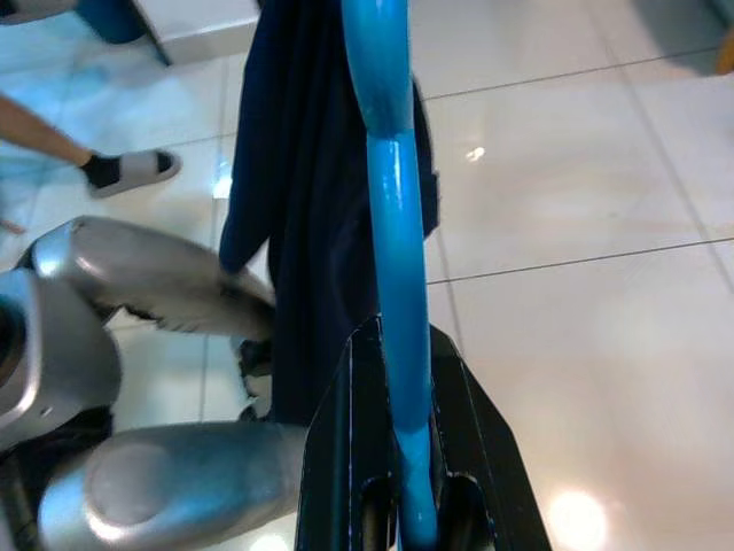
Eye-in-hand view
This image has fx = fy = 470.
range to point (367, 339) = 0.084 metres
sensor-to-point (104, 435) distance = 0.335 metres
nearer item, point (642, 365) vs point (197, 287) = point (197, 287)
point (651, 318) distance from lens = 0.902 metres
